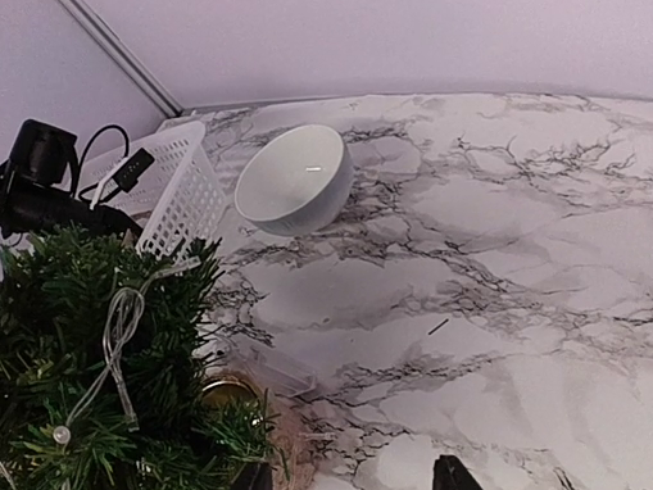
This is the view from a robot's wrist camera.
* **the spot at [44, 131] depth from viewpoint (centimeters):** 41.1
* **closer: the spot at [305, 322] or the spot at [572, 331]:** spot at [572, 331]
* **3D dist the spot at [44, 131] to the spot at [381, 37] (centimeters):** 39.0
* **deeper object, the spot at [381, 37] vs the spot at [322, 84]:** spot at [322, 84]
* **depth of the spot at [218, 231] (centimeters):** 52.1
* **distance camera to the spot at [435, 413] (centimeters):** 28.3
